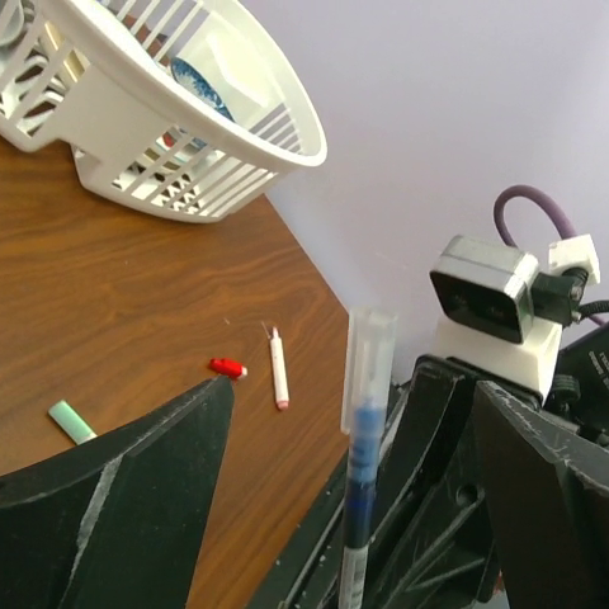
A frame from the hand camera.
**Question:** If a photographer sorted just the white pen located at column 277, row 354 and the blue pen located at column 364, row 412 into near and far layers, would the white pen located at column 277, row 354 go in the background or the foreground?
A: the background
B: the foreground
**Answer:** A: the background

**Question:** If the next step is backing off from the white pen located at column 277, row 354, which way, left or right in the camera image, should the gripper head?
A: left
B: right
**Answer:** B: right

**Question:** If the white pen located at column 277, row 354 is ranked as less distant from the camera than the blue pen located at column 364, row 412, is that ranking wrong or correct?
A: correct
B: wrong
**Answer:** B: wrong

